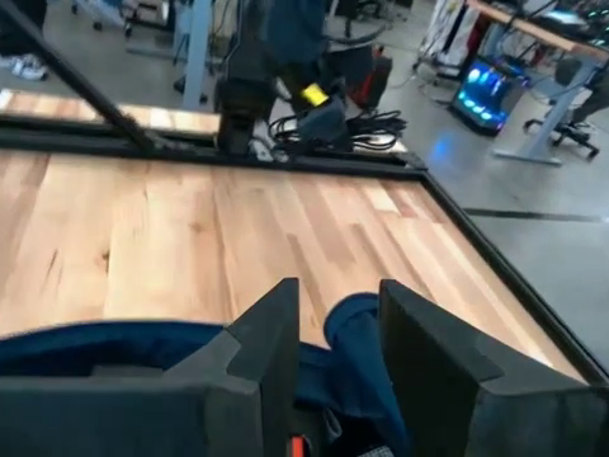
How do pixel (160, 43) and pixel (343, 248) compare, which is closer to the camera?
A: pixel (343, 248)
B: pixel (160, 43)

A

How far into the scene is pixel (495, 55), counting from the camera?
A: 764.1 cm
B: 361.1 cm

B

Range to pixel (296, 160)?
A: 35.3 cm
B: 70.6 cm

B

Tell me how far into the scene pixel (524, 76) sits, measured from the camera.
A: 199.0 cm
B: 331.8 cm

B

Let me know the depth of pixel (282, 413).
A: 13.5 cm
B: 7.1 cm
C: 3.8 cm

B

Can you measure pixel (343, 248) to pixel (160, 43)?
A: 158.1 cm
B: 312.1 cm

B

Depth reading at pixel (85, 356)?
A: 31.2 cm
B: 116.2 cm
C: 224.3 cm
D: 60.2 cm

A

